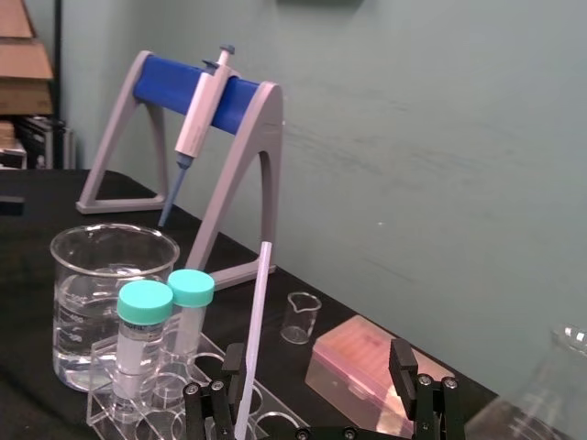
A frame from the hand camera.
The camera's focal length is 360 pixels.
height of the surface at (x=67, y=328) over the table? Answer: ~2.4 inches
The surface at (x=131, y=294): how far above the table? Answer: ~4.8 inches
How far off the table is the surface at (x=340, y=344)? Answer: ~2.1 inches
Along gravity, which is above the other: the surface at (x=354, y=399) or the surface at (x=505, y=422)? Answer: the surface at (x=505, y=422)
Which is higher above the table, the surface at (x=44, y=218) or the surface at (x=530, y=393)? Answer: the surface at (x=530, y=393)
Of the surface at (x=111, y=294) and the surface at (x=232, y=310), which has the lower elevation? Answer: the surface at (x=232, y=310)
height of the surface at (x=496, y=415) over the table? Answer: ~2.4 inches
